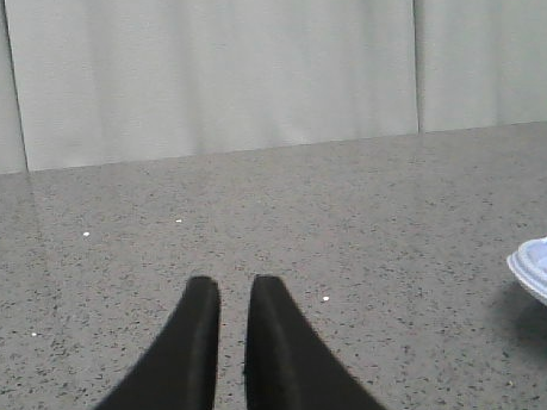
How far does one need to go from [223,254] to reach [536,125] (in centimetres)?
42.3

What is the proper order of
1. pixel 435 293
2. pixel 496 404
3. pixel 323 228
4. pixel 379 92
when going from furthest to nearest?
pixel 379 92 → pixel 323 228 → pixel 435 293 → pixel 496 404

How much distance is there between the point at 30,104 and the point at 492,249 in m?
0.440

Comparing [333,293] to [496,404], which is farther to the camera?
[333,293]

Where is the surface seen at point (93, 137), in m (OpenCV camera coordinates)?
(-0.187, -0.070, 0.598)

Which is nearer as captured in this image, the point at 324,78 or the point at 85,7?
the point at 85,7

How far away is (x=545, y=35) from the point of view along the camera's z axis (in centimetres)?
67.3

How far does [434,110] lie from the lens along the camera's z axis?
0.657 meters

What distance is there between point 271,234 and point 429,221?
0.115 m

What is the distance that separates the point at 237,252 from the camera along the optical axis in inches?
16.08

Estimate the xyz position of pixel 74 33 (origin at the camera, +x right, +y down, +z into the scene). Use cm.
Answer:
(-19.3, -16.5, 54.9)

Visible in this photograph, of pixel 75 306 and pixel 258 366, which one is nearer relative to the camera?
pixel 258 366

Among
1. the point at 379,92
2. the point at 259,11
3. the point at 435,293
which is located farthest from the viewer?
the point at 379,92

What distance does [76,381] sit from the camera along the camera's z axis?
28.7cm

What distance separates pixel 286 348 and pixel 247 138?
562mm

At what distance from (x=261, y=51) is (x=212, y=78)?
5.9 centimetres

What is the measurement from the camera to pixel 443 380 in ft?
0.913

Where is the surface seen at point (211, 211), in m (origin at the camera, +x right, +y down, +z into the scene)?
(-0.051, 0.005, 0.479)

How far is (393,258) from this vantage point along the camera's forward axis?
0.389 m

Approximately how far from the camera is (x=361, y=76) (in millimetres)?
639

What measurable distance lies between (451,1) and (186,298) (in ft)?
1.952

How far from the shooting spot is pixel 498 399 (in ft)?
0.872

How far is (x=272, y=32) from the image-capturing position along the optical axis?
602 mm
